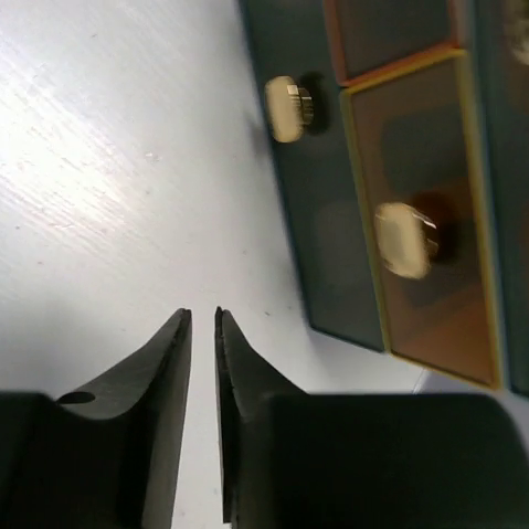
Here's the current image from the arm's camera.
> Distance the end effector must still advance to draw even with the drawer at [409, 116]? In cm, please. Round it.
11
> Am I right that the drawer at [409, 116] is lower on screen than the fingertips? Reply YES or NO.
NO
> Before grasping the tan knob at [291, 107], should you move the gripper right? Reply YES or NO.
YES
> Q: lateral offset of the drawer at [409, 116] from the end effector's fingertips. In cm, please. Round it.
right: 10
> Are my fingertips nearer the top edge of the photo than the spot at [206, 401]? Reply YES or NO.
YES
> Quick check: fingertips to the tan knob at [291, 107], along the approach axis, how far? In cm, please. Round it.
16
